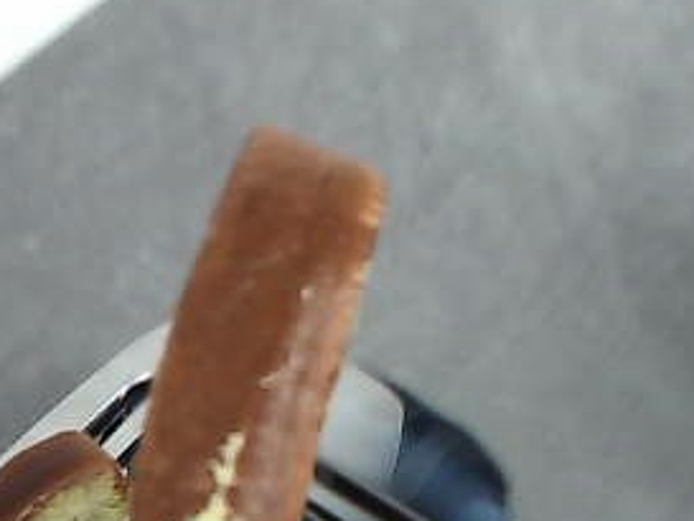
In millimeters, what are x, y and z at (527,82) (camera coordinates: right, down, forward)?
(122, -121, 807)

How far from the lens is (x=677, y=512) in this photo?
0.574 meters

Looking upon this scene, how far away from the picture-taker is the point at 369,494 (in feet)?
1.175

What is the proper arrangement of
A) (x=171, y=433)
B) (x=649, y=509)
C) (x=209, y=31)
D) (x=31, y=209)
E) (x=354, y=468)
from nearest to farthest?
(x=171, y=433) → (x=354, y=468) → (x=649, y=509) → (x=31, y=209) → (x=209, y=31)

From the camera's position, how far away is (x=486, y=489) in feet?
1.186

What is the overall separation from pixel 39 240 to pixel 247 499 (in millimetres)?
626

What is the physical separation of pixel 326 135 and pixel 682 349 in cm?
26.2

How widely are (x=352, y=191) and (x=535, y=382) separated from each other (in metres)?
0.527

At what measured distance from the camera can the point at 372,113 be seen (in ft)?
2.572

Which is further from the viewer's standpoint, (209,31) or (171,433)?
(209,31)

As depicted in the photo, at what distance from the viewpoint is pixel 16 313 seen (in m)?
0.652

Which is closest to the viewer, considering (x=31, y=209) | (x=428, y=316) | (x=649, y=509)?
(x=649, y=509)

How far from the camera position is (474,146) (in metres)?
0.762

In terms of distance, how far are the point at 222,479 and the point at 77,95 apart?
0.732 m

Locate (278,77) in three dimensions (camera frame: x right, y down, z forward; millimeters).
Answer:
(-48, -129, 810)

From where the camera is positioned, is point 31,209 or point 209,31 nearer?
point 31,209

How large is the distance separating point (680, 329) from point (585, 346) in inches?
2.09

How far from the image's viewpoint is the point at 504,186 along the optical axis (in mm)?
735

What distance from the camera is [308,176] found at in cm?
11.5

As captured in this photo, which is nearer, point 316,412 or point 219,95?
point 316,412

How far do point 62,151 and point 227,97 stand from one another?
0.121 meters

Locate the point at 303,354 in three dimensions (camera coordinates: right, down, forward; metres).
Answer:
(-0.004, 0.008, 0.101)

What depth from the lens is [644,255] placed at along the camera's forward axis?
695 millimetres
